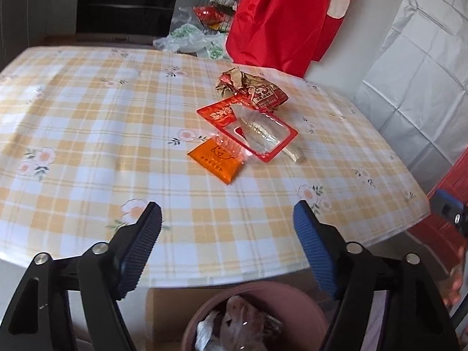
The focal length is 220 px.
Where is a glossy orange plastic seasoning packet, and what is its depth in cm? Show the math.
Position in the image: (210, 154)
Opposite edges: (198, 145), (236, 174)
Apparent size = √((236 - 198)² + (174 - 145)²) = 48 px
Physical size ≈ 7.8 cm
Distance from the camera = focal length × physical size / apparent size = 220 × 7.8 / 48 = 35.8 cm
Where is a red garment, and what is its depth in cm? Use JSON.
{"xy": [283, 28], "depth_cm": 61.2}
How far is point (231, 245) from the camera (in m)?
0.255
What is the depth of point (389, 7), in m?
0.569
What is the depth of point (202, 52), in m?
1.214
